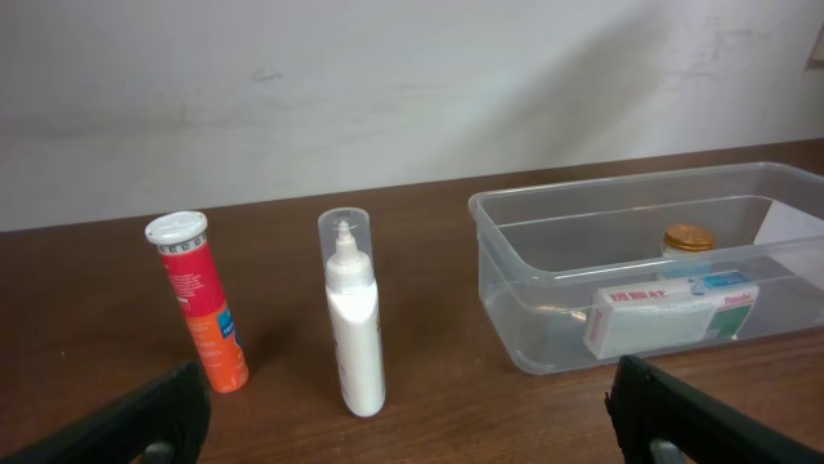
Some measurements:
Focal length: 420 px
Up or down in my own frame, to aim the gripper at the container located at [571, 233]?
down
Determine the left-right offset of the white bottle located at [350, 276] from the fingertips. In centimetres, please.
left: 3.5
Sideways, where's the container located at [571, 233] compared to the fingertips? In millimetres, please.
right: 150
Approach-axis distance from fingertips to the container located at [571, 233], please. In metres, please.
0.285
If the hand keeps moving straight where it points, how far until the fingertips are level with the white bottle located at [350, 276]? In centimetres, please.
13.3
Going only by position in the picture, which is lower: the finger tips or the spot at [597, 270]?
the finger tips
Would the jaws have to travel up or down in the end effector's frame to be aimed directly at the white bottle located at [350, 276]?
down
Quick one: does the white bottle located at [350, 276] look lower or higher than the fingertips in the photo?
higher
